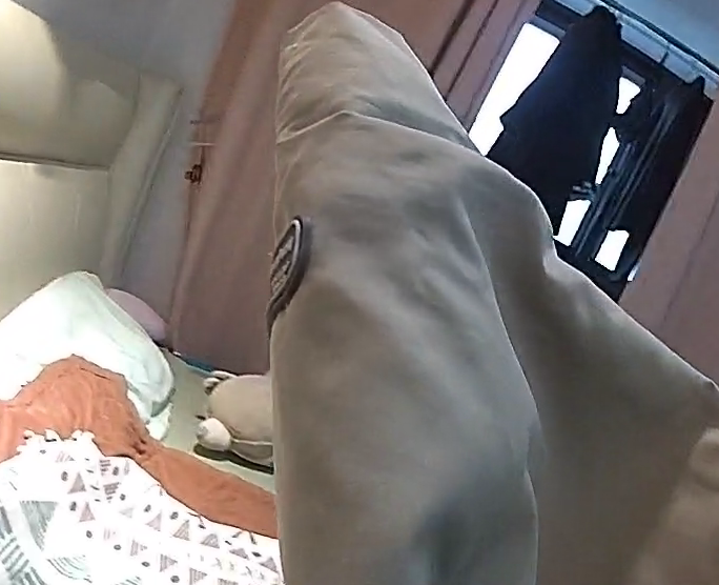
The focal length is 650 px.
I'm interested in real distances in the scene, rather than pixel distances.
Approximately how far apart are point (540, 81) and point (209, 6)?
0.961 meters

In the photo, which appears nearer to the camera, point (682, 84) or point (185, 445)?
point (185, 445)

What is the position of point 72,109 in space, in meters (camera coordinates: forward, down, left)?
(1.133, -0.378, 0.533)

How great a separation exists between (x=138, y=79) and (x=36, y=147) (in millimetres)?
440

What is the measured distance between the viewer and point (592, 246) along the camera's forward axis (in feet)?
8.066

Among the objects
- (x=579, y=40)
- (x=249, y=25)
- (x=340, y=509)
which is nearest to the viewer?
(x=340, y=509)

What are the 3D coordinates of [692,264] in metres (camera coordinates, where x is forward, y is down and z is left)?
(1.640, -0.124, -0.908)

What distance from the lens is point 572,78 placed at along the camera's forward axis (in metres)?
1.870

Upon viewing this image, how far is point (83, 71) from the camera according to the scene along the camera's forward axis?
1138 mm

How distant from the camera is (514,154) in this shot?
1.898 meters

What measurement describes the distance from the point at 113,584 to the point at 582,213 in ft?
7.289

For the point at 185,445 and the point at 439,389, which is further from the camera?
the point at 185,445

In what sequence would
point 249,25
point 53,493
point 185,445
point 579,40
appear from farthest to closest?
point 579,40, point 249,25, point 185,445, point 53,493

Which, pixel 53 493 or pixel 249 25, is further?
pixel 249 25

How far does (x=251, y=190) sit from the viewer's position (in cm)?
159.0

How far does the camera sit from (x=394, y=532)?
0.330 ft

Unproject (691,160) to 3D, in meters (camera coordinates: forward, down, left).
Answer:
(1.606, -0.412, -0.890)

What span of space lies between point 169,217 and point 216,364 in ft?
1.318

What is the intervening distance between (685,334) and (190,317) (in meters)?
1.334

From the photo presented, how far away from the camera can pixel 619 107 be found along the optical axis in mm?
2148

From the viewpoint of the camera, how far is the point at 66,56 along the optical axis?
106.5cm

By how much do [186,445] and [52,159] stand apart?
24.84 inches

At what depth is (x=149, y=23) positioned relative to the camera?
144.0 cm
